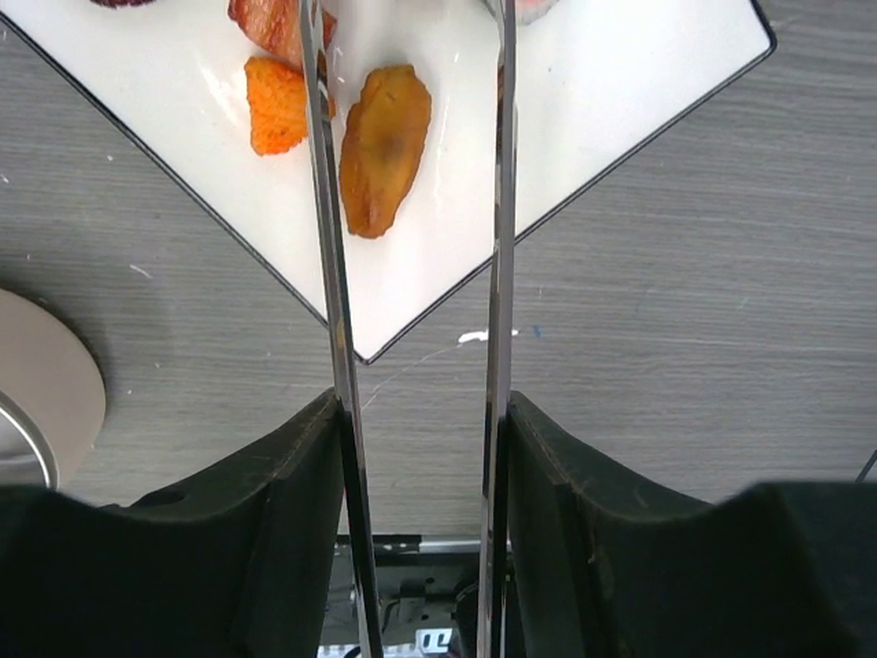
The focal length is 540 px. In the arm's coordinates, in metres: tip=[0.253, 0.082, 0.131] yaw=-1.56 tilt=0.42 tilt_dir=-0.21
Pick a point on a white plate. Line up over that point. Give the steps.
White plate: pixel (610, 69)
Going straight down, the gripper lands at: (403, 272)
Error right in the picture ≈ 0.083 m
Error up in the picture ≈ 0.083 m
Picture right, in the arm's axes = (cos(yaw), sin(yaw)) = (cos(-1.56), sin(-1.56)) = (0.011, -1.000)
Picture up, in the arm's axes = (-sin(yaw), cos(yaw)) = (1.000, 0.011)
Move = error right × picture right + error up × picture up = 0.083 × (0.011, -1.000) + 0.083 × (1.000, 0.011) = (0.084, -0.082) m
Target = tip + move = (0.253, 0.082) + (0.084, -0.082) = (0.337, 0.000) m
Length of the move = √(0.084² + (-0.082)²) = 0.117 m
Lined up already (within 0.02 m)? 0.117 ≥ 0.02, so no
